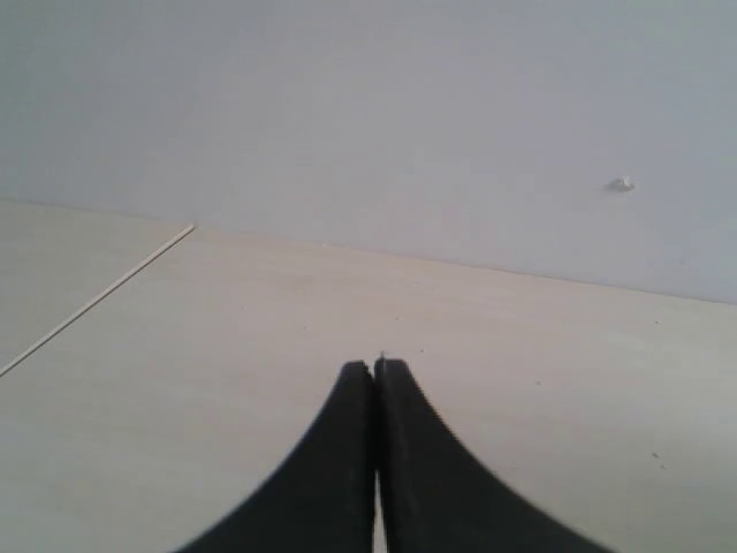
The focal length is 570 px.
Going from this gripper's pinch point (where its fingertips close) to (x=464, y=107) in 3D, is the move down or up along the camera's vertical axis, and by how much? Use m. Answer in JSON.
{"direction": "up", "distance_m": 0.191}

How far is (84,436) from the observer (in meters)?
0.412

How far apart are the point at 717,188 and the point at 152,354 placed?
1.970 feet

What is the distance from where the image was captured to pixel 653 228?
2.138 ft

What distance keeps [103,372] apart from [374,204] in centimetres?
36.5

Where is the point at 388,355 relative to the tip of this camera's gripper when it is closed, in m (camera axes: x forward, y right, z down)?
(0.410, 0.019, 0.066)

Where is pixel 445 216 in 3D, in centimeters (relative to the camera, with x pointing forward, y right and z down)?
(69.9, 9.7, -4.3)

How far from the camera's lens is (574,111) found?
61.0 centimetres

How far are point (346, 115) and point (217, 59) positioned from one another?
0.164m

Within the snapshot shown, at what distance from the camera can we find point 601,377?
52.0cm

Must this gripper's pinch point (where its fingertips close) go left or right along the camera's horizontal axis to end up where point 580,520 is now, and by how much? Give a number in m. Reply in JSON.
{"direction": "right", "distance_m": 0.138}

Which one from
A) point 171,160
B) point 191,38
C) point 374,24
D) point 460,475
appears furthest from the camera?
point 171,160

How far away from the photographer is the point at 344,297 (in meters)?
0.627

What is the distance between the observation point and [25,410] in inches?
17.04

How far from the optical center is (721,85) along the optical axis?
57.0cm

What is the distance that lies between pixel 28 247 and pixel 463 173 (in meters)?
0.529

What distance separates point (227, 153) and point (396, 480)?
0.686 metres

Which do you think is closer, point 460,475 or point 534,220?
point 460,475

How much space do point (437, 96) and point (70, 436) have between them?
1.562ft

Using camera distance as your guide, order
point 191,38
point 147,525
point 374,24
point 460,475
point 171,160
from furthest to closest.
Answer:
point 171,160
point 191,38
point 374,24
point 147,525
point 460,475

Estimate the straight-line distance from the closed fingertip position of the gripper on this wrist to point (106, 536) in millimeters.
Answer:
302

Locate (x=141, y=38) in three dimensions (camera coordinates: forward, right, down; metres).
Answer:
(0.674, -0.265, -0.250)

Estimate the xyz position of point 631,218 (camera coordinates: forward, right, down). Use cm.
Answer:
(65.1, 30.2, -3.7)

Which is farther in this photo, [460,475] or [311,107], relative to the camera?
[311,107]

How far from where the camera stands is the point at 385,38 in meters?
0.616

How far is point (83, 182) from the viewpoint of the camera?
0.789m

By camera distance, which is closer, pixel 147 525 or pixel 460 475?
pixel 460 475
